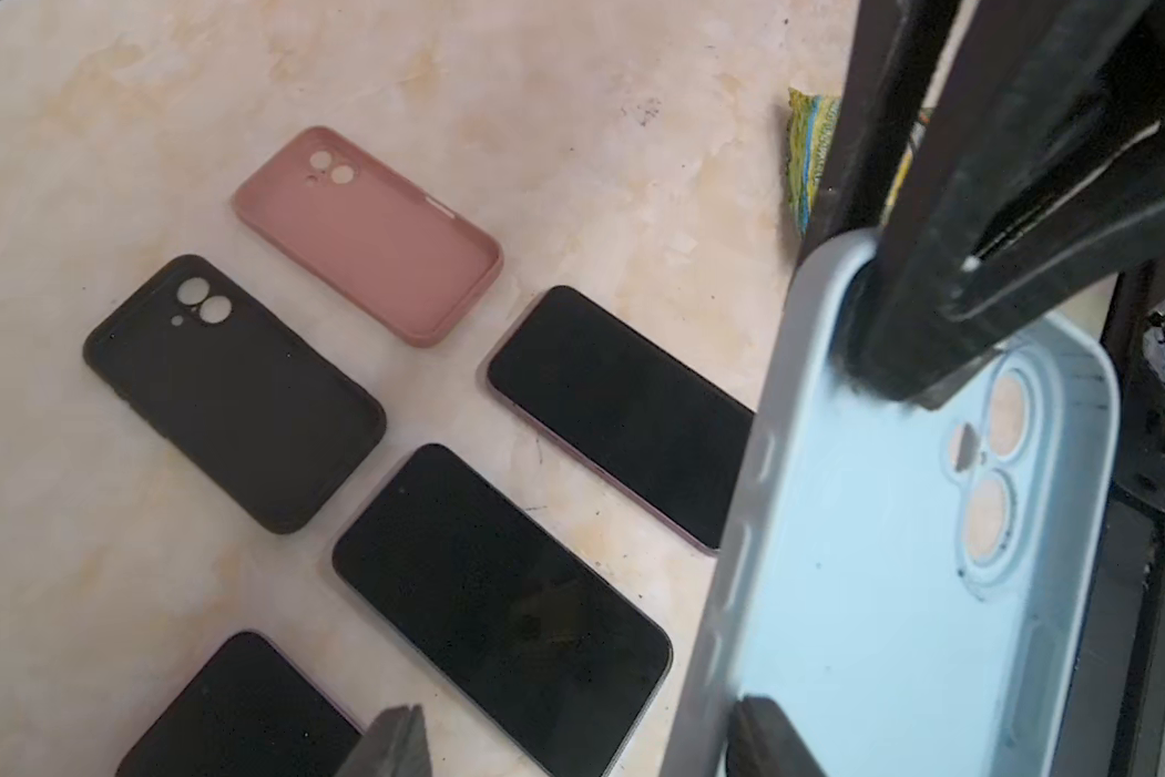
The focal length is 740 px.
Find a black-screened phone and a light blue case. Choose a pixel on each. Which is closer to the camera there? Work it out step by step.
Black-screened phone: at (591, 380), depth ≈ 37.8 cm
Light blue case: at (908, 648), depth ≈ 12.2 cm
Comparison: 12.2 < 37.8
Closer to the camera: light blue case
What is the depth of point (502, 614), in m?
0.323
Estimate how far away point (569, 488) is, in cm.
35.9
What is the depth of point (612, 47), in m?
0.513
